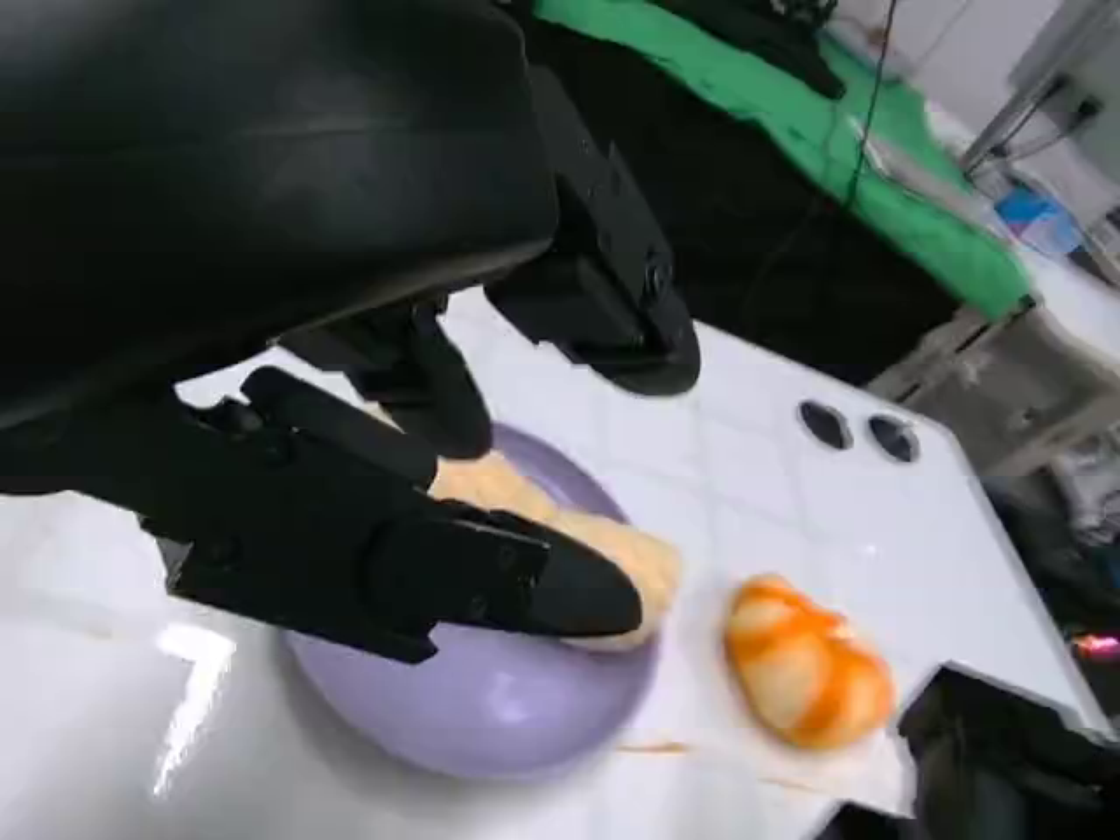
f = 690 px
From the camera's view, relative to the plate at pixel (x=475, y=702), the towel at pixel (x=644, y=567) is on the right.
Looking at the image, the towel at pixel (x=644, y=567) is positioned relative to the plate at pixel (x=475, y=702) in this vertical direction: up.
In the camera's frame, moving the toy at pixel (x=805, y=662) to where the towel at pixel (x=644, y=567) is takes 8.9 centimetres left, 5.5 centimetres up and 1.4 centimetres back.
